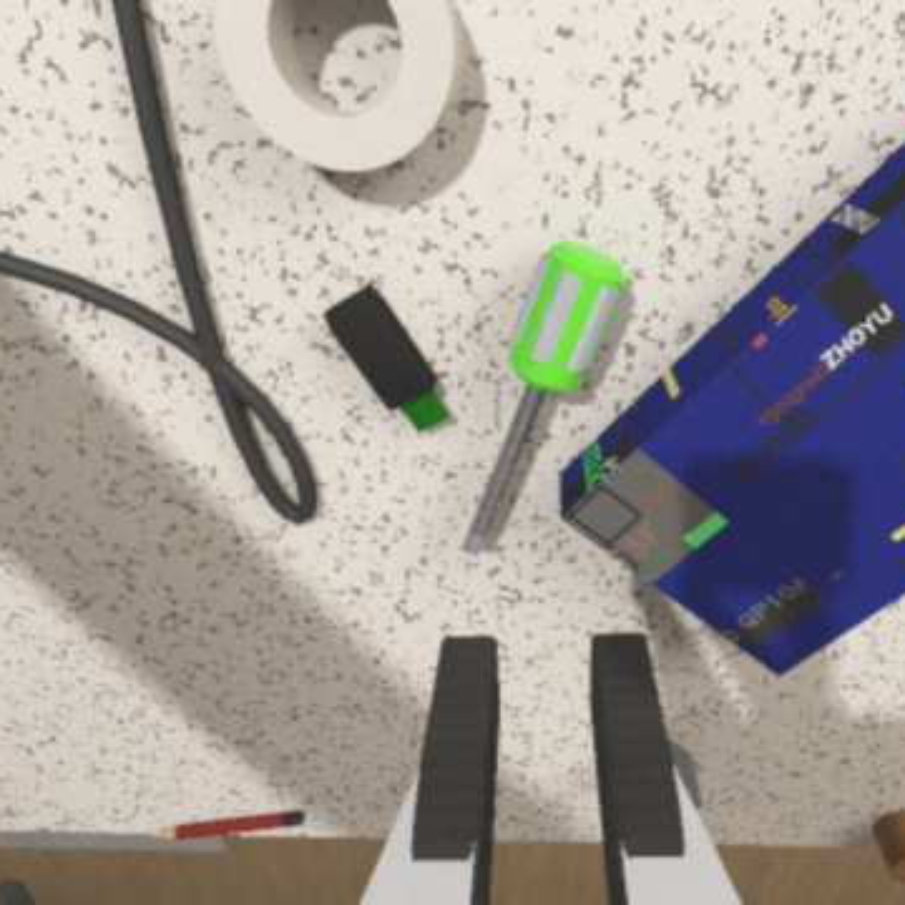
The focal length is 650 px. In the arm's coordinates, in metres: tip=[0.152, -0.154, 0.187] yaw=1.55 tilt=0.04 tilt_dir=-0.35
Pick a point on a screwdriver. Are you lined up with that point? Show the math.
Screwdriver: pixel (551, 350)
Where the gripper would land: (543, 365)
Error right in the picture ≈ 0.002 m
Error up in the picture ≈ 0.005 m
Picture right, in the arm's axes = (cos(yaw), sin(yaw)) = (cos(1.55), sin(1.55)) = (0.021, 1.000)
Picture up, in the arm's axes = (-sin(yaw), cos(yaw)) = (-1.000, 0.021)
Move = error right * picture right + error up * picture up = 0.002 * (0.021, 1.000) + 0.005 * (-1.000, 0.021) = (-0.005, 0.002) m
Target = tip + move = (0.152, -0.154) + (-0.005, 0.002) = (0.147, -0.152) m
Length of the move = sqrt((-0.005)^2 + 0.002^2) = 0.005 m
Lined up (within 0.02 m)? 0.005 < 0.02, so yes
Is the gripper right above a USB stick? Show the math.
USB stick: pixel (385, 355)
Where the gripper would land: (543, 365)
Error right in the picture ≈ -0.050 m
Error up in the picture ≈ -0.002 m
Picture right, in the arm's axes = (cos(yaw), sin(yaw)) = (cos(1.55), sin(1.55)) = (0.021, 1.000)
Picture up, in the arm's axes = (-sin(yaw), cos(yaw)) = (-1.000, 0.021)
Move = error right * picture right + error up * picture up = -0.050 * (0.021, 1.000) + (-0.002) * (-1.000, 0.021) = (0.001, -0.050) m
Target = tip + move = (0.152, -0.154) + (0.001, -0.050) = (0.153, -0.204) m
Length of the move = sqrt(0.001^2 + (-0.050)^2) = 0.050 m
Lined up (within 0.02 m)? 0.050 >= 0.02, so no
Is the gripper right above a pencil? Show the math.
Pencil: pixel (235, 825)
Where the gripper would land: (543, 365)
Error right in the picture ≈ -0.166 m
Error up in the picture ≈ -0.263 m
Picture right, in the arm's axes = (cos(yaw), sin(yaw)) = (cos(1.55), sin(1.55)) = (0.021, 1.000)
Picture up, in the arm's axes = (-sin(yaw), cos(yaw)) = (-1.000, 0.021)
Move = error right * picture right + error up * picture up = -0.166 * (0.021, 1.000) + (-0.263) * (-1.000, 0.021) = (0.260, -0.172) m
Target = tip + move = (0.152, -0.154) + (0.260, -0.172) = (0.412, -0.326) m
Length of the move = sqrt(0.260^2 + (-0.172)^2) = 0.312 m
Lined up (within 0.02 m)? 0.312 >= 0.02, so no
